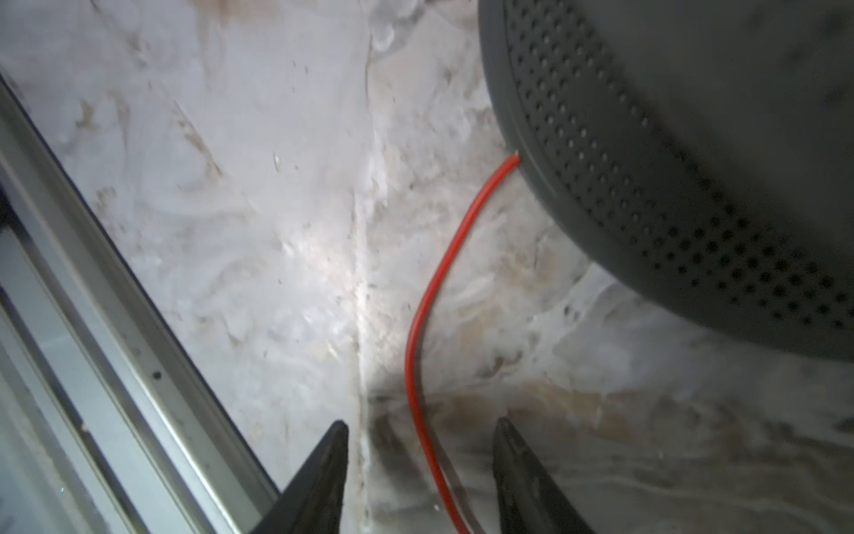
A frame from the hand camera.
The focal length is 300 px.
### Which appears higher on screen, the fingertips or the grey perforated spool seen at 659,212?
The grey perforated spool seen at 659,212 is higher in the camera image.

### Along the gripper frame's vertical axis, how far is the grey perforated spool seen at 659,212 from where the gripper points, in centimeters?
Move 6.1 cm up.

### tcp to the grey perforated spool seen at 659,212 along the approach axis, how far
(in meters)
Around 0.020 m forward.

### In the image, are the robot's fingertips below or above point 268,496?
In the image, the robot's fingertips are above point 268,496.

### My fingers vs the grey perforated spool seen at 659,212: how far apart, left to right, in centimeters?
Estimate: 7.0 cm to the right.

